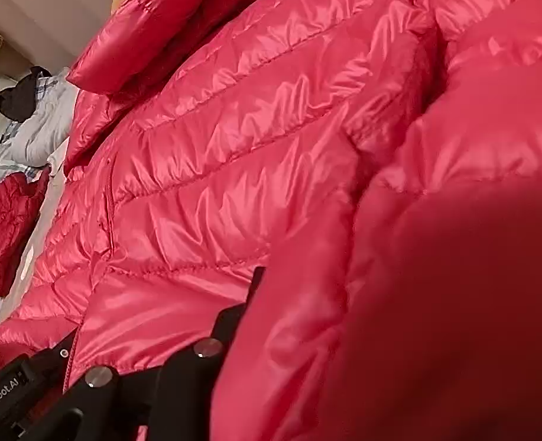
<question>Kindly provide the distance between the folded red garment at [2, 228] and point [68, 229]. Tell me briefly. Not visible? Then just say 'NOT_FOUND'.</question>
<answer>0.623 meters or so.</answer>
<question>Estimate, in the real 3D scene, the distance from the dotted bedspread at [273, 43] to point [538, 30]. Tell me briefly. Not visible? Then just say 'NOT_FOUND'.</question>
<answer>NOT_FOUND</answer>
